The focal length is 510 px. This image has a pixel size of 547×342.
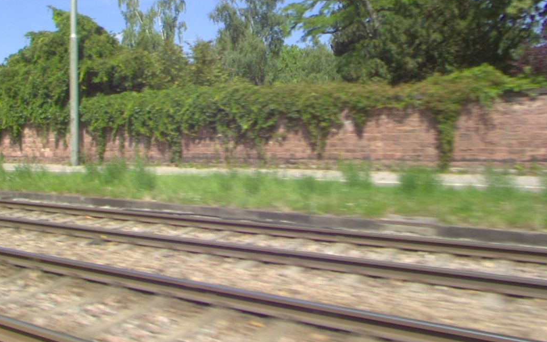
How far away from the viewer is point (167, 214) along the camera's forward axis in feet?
30.7

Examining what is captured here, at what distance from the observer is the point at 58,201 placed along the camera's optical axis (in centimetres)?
1101

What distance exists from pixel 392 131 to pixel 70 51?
41.7 feet

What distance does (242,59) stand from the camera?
3617 centimetres

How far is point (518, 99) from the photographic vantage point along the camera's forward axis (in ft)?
44.9

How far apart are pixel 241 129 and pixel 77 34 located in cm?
794

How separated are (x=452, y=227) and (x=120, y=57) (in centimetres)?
1580

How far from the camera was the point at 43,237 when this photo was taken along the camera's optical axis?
7.42 metres

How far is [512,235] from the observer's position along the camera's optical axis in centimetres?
699

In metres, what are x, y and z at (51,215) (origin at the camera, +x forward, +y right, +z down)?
(9.53, -4.27, 0.84)

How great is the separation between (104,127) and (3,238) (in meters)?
12.4

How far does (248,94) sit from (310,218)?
8.91m

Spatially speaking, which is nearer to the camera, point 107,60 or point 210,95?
point 210,95

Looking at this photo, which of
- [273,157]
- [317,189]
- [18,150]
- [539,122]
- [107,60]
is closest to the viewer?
[317,189]

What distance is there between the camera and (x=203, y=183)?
11095 millimetres

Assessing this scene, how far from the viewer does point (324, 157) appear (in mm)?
15895

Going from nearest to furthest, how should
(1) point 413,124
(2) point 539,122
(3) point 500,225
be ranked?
(3) point 500,225 → (2) point 539,122 → (1) point 413,124

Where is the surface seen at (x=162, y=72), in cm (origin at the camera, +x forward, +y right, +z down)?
(2025, -450, -382)

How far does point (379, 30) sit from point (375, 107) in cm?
1170

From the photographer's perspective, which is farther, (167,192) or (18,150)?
(18,150)

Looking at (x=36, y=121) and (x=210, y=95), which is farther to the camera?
(x=36, y=121)

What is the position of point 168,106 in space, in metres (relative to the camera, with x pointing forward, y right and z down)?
(17.66, -3.69, -2.17)

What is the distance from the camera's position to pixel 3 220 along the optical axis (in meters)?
8.41
